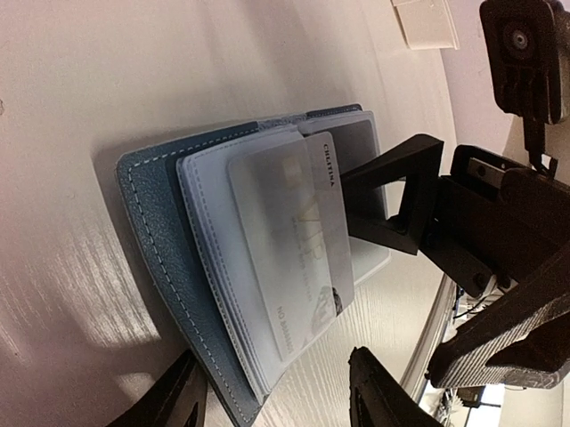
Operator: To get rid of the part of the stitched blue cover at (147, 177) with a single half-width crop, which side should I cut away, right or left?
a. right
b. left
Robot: b.
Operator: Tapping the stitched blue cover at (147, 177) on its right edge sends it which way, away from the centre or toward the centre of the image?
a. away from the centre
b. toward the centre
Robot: a.
